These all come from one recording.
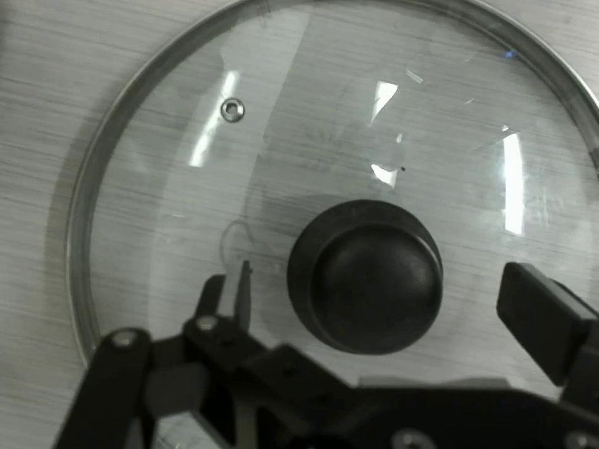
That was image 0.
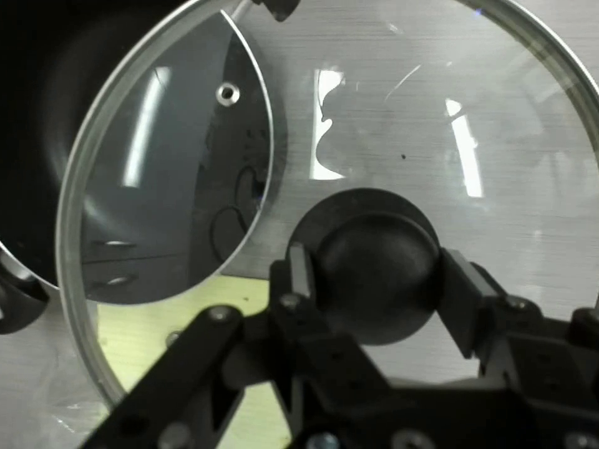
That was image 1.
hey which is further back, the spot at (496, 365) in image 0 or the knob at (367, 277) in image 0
the spot at (496, 365) in image 0
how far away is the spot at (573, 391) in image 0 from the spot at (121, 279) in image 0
18.3 cm
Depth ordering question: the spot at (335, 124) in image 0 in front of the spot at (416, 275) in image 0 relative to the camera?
no
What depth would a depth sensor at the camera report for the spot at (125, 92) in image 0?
20.4 cm
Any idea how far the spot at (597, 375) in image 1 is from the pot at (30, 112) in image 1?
43.4 cm
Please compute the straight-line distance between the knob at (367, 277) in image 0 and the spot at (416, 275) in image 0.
1.7 cm
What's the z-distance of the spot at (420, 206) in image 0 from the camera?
21.4 cm
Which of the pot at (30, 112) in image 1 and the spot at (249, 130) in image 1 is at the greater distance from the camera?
the pot at (30, 112) in image 1
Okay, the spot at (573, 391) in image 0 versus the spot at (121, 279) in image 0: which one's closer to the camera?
the spot at (573, 391) in image 0
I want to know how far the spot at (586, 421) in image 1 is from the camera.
7.8 cm
